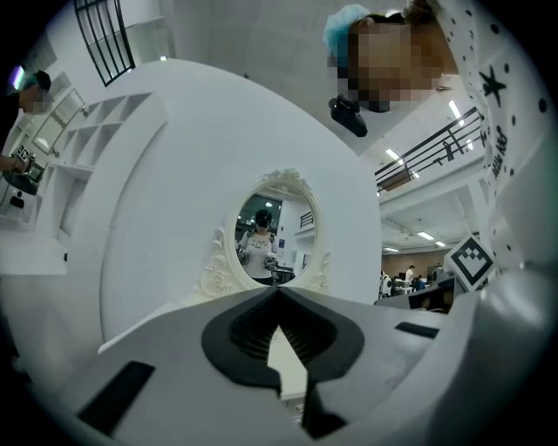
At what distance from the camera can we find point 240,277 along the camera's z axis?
570 millimetres

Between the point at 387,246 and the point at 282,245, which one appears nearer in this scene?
the point at 282,245

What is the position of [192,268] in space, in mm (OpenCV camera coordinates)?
(-414, 217, 545)

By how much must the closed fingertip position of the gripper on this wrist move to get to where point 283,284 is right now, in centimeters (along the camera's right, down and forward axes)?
(1.6, 26.5, 53.9)

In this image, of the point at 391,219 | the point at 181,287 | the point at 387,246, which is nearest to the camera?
the point at 181,287

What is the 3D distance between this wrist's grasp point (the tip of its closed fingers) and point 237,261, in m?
0.531

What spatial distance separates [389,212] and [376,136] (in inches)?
121.53

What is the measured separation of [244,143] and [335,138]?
844 millimetres

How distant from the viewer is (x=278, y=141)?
834 millimetres

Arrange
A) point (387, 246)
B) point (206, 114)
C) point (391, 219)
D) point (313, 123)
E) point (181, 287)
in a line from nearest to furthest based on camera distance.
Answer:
point (181, 287) → point (206, 114) → point (313, 123) → point (391, 219) → point (387, 246)

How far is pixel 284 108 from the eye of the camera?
0.961m

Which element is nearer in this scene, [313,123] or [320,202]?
[320,202]

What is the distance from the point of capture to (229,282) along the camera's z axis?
55.4 cm

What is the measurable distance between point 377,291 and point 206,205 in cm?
135.6

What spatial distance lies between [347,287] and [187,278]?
0.915 m

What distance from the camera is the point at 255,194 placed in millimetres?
707

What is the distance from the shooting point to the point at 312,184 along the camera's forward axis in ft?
2.693

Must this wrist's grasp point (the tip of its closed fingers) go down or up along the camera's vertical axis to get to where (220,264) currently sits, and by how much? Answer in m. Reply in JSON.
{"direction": "down", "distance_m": 0.134}

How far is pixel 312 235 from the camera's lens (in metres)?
0.764

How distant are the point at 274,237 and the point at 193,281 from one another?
458 millimetres

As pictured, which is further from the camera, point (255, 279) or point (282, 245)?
point (282, 245)

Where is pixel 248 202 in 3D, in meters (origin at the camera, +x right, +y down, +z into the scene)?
(-0.161, -0.112, 0.689)

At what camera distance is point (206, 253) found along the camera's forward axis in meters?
0.576

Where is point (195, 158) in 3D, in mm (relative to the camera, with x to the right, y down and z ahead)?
(-497, -391, 664)

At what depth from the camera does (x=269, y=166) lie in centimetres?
76.6

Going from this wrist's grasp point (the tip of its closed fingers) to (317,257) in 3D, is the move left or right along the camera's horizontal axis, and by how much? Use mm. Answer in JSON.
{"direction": "right", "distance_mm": 206}

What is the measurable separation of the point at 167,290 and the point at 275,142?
1.083 metres
